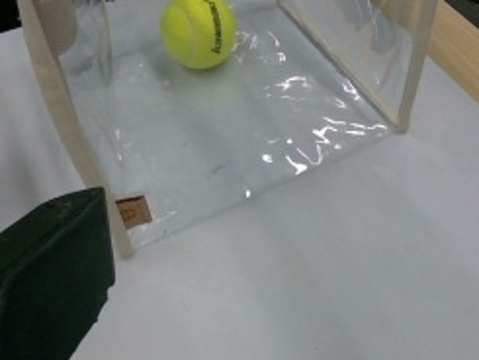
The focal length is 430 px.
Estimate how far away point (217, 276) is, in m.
0.29
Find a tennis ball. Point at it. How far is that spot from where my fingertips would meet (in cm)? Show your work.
Where the fingertips would meet: pixel (314, 202), depth ≈ 11.2 cm
Tennis ball: pixel (200, 26), depth ≈ 35.2 cm
Forward = object depth - fingertip depth = 35.2 - 11.2 = 24.0 cm
Right of the fingertips ≈ -7.6 cm
Down from the fingertips ≈ -13.2 cm
Distance = sqrt(forward^2 + right^2 + down^2) = sqrt(24.0^2 + (-7.6)^2 + (-13.2)^2) = 28.4 cm
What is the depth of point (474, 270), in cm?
29.8
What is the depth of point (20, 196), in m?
0.33
